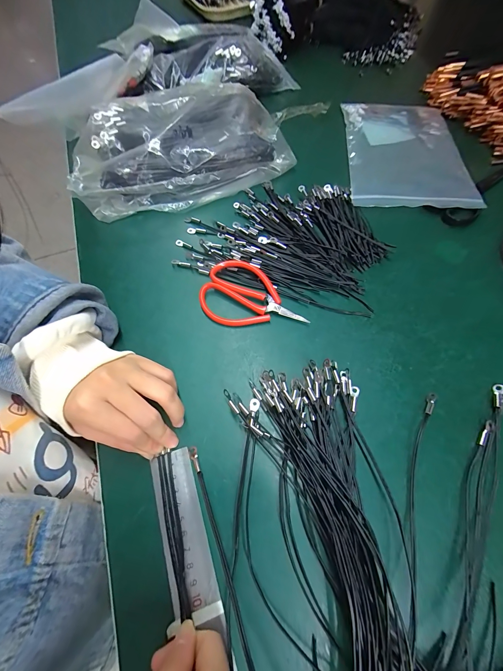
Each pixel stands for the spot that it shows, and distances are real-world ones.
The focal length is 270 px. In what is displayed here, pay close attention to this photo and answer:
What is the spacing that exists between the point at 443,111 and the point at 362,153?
17.1 cm

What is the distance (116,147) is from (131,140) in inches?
0.92

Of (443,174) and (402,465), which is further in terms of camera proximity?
(443,174)

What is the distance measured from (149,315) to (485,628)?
0.361 meters

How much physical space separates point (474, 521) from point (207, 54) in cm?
64.2

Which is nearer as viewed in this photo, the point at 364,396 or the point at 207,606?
the point at 207,606

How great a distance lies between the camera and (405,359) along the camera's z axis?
0.261 m

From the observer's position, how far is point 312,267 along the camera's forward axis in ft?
1.005

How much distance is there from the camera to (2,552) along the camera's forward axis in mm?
151

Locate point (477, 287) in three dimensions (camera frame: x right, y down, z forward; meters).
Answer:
(0.240, -0.051, 0.289)

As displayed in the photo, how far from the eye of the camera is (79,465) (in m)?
0.223

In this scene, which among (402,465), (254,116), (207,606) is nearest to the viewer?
(207,606)

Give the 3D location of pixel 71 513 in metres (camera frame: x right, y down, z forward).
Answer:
(-0.131, 0.130, 0.198)

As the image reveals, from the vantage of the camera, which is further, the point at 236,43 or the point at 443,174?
the point at 236,43

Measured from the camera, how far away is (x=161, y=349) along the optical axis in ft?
0.910

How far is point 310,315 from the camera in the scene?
0.283m

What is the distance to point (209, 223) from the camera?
13.50 inches

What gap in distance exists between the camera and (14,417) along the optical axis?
0.183 meters

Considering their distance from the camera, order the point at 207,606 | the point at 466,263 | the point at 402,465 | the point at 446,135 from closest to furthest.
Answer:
the point at 207,606
the point at 402,465
the point at 466,263
the point at 446,135

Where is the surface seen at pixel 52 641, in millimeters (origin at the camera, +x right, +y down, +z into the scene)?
(-130, 199, 177)

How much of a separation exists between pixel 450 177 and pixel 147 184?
0.389m

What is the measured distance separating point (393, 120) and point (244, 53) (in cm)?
25.7

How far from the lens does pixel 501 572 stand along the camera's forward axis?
0.190 metres
